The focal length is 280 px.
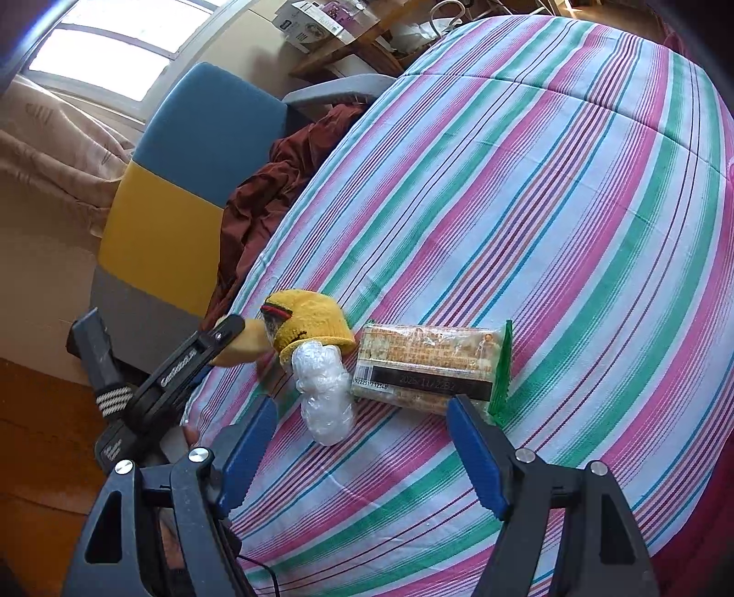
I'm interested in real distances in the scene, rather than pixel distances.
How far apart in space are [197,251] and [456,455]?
2.948 feet

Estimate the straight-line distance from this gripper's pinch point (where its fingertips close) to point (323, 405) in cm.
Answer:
6.4

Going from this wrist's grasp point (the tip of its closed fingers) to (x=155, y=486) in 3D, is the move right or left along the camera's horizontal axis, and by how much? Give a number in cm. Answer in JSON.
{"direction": "left", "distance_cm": 6.1}

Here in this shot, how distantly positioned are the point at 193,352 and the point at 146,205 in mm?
801

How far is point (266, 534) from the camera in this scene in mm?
230

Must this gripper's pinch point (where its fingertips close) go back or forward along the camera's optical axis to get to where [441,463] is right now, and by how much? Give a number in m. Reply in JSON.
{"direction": "forward", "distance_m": 0.021}

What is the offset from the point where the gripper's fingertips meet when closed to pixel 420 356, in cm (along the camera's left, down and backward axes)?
(-3.3, -1.6, -3.1)

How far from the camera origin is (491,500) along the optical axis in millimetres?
63

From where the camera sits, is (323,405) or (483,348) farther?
(323,405)

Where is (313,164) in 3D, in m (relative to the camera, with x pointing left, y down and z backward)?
(0.090, -0.295, -0.473)

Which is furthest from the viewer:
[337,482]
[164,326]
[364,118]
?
[164,326]

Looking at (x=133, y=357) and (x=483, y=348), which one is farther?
(x=133, y=357)

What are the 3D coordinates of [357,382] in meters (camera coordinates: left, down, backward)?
(0.002, 0.042, -0.186)

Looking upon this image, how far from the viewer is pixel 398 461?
16.9 cm

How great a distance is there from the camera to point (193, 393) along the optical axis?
43.4cm

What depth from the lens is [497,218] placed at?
16.6cm

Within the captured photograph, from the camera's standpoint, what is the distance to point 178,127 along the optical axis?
549mm

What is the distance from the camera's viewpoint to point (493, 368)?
13.1 cm

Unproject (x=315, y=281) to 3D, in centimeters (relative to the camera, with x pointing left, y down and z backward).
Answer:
(4.5, -3.8, -27.5)

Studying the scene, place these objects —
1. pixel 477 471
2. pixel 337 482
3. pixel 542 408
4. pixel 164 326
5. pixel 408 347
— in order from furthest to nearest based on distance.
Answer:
pixel 164 326 > pixel 337 482 > pixel 408 347 > pixel 542 408 > pixel 477 471

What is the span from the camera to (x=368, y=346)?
190mm

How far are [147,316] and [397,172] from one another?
993 mm

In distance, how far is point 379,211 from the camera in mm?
242

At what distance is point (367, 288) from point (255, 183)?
0.402 meters

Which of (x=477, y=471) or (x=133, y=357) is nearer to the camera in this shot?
(x=477, y=471)

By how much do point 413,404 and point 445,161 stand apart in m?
0.196

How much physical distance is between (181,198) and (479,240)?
2.781ft
